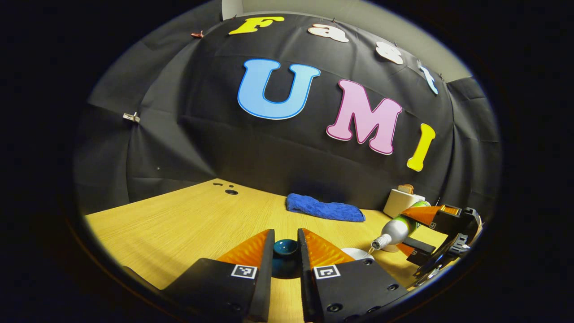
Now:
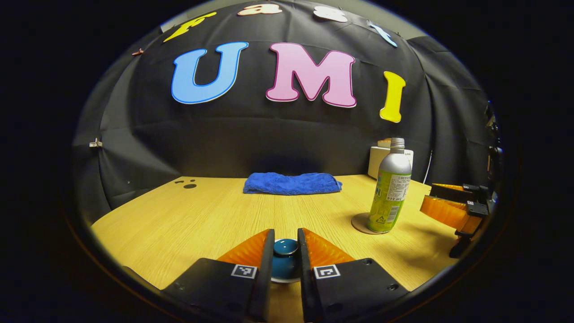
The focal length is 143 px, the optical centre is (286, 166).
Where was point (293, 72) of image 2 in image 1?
[353, 113]
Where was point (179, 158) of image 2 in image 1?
[222, 161]
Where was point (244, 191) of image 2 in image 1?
[287, 208]
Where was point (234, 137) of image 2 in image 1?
[287, 159]
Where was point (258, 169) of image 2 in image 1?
[296, 191]
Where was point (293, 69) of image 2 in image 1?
[353, 111]
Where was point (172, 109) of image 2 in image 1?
[232, 113]
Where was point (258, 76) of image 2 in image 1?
[321, 107]
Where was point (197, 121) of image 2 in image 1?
[255, 134]
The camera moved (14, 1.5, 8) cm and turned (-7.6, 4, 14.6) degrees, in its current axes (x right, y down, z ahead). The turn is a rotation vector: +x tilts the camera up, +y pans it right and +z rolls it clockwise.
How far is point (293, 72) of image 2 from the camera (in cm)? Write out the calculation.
Match in image 1: (353, 113)
Lens distortion: too large to triangulate
Estimated depth ≈ 42.9 cm
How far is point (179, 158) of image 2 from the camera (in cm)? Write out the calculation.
Match in image 1: (222, 161)
Lens distortion: too large to triangulate
Estimated depth ≈ 51.7 cm
